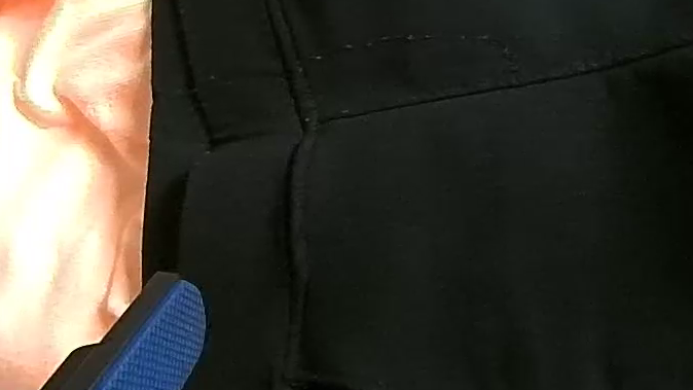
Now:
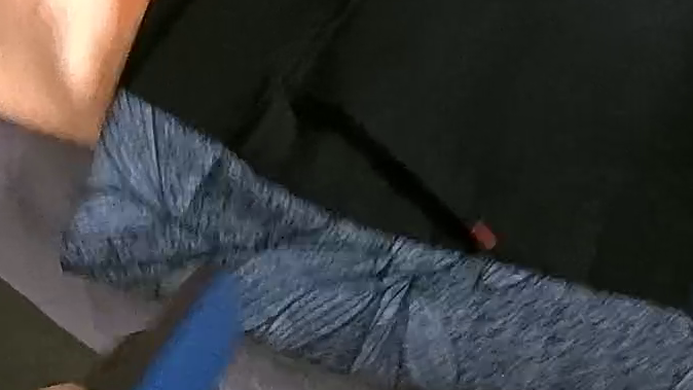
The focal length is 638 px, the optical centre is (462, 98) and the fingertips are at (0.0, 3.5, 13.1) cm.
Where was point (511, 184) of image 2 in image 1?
[508, 366]
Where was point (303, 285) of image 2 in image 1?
out of view
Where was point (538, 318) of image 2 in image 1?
out of view
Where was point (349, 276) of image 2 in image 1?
out of view
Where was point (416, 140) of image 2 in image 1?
[412, 377]
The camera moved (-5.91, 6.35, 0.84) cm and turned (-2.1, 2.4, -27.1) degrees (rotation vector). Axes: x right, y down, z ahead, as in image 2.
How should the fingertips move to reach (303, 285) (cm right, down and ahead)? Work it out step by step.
In image 1: out of view, so can't triangulate
Estimated depth ≈ 20.9 cm
Right of the camera ≈ -5.5 cm
Down from the camera ≈ 6.5 cm
From the fingertips = (right, down, depth) - fingertips = (-5.5, 6.5, 20.9) - (0.0, 3.5, 13.1) = (-5.5, 3.0, 7.8) cm
Between the fingers? no
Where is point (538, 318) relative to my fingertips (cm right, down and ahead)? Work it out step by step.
In image 1: out of view, so can't triangulate
Estimated depth ≈ 21.5 cm
Right of the camera ≈ 2.7 cm
Down from the camera ≈ 7.8 cm
From the fingertips = (right, down, depth) - fingertips = (2.7, 7.8, 21.5) - (0.0, 3.5, 13.1) = (2.7, 4.3, 8.4) cm
Between the fingers? no
